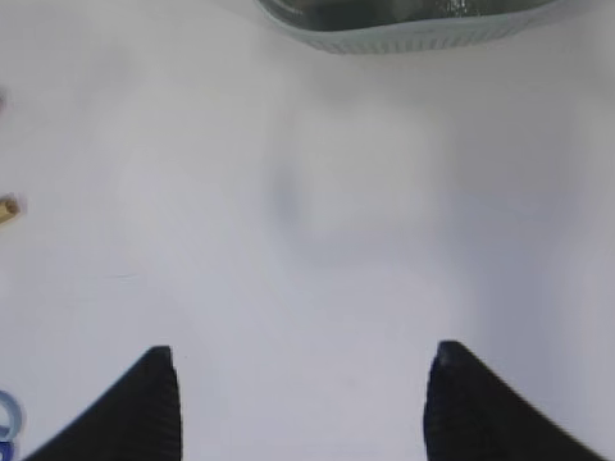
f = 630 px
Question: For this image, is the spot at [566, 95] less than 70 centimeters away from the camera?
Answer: yes

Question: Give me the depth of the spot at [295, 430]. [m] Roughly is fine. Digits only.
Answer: 0.36

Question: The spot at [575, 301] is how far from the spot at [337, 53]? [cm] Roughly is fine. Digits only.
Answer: 18

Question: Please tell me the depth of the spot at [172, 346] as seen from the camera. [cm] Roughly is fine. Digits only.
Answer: 37

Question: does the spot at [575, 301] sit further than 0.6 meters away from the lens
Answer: no

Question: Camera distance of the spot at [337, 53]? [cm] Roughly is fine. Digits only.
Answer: 33

